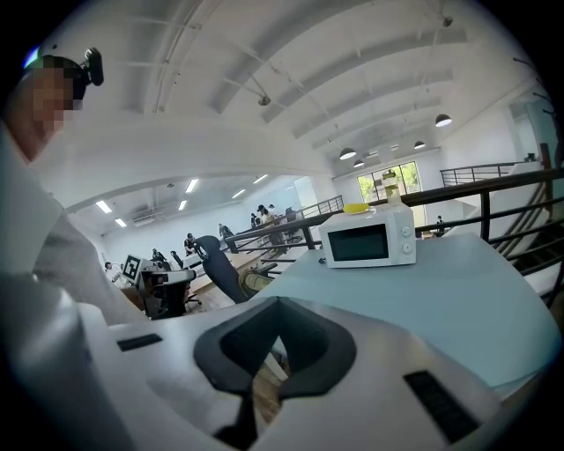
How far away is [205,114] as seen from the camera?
1943mm

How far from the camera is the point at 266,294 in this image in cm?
66.6

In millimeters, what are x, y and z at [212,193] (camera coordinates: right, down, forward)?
(-3202, -1679, 5632)

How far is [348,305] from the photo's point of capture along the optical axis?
41.5 centimetres

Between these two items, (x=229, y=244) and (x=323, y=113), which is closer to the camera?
(x=229, y=244)

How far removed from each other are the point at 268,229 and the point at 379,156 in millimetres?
6630

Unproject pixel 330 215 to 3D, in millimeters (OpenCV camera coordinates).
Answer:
(377, -111, 998)

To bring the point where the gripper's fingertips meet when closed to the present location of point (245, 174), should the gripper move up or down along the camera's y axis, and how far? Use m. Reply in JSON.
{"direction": "up", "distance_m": 1.226}

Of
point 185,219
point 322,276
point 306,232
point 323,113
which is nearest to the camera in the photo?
point 322,276

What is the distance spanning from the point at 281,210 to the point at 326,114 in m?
4.00

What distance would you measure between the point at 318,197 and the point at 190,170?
4.59 m

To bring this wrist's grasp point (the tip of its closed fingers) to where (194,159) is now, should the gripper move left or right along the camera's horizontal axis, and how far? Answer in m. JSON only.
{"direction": "left", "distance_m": 1.454}

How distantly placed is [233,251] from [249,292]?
1329mm

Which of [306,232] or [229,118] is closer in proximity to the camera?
[306,232]

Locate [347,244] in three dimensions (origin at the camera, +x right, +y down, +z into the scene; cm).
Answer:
(31.1, 7.0, 59.7)

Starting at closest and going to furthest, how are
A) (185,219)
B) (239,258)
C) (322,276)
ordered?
1. (322,276)
2. (239,258)
3. (185,219)

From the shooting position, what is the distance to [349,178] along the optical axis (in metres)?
5.95

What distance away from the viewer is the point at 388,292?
15.15 inches

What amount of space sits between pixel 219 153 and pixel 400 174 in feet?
24.74

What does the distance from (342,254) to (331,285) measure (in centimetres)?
16.7

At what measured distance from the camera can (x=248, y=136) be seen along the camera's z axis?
108.20 inches

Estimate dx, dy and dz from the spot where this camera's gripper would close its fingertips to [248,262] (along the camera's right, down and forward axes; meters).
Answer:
(-0.361, 0.314, 1.316)

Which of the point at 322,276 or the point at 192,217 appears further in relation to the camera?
the point at 192,217

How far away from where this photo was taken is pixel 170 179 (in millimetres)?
1570

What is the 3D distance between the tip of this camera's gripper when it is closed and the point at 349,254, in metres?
0.60

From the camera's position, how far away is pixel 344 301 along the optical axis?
1.446 ft

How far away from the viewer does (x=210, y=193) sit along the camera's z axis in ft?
18.25
